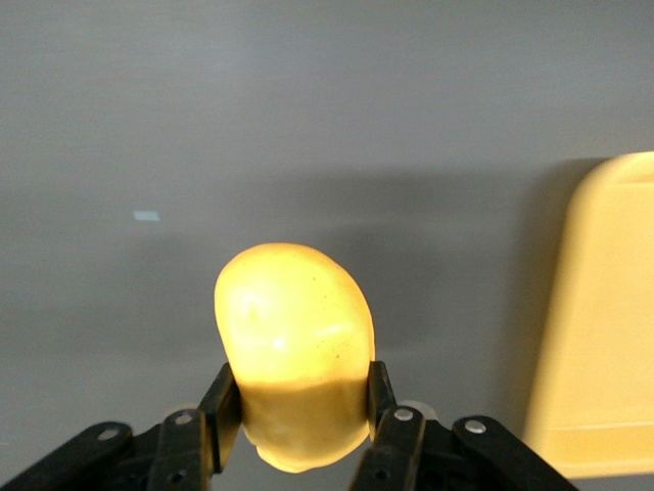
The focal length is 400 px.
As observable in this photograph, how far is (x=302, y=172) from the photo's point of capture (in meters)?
0.239

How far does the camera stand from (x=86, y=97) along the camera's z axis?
216 millimetres

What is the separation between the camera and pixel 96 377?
0.874ft

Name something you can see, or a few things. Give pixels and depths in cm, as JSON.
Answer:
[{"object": "potato", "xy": [294, 352], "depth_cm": 12.5}]

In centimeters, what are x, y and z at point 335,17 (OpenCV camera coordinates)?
(0.3, -12.7, 21.6)

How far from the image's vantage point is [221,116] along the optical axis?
226mm

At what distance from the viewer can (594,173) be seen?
253 millimetres

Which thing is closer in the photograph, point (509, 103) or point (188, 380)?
point (509, 103)

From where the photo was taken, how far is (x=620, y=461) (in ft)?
0.991

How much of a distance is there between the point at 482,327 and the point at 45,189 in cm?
29.4

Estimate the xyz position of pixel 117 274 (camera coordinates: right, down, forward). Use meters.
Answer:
(-0.134, 0.015, 0.247)

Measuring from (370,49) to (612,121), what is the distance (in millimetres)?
159

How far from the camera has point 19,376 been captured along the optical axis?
0.261 m

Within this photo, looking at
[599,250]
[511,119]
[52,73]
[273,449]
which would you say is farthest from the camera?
[599,250]

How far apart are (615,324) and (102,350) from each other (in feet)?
1.175

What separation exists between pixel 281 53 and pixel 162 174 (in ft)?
0.318

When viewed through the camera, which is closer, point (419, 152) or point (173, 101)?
point (173, 101)

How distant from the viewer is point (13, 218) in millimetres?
232
